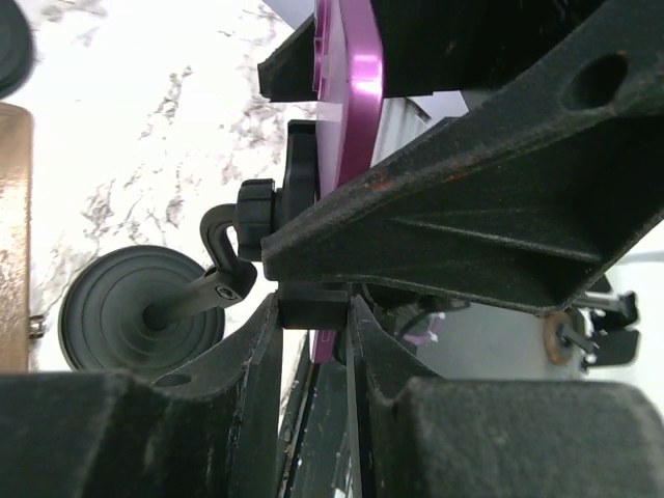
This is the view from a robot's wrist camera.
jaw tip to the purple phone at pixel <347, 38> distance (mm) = 93
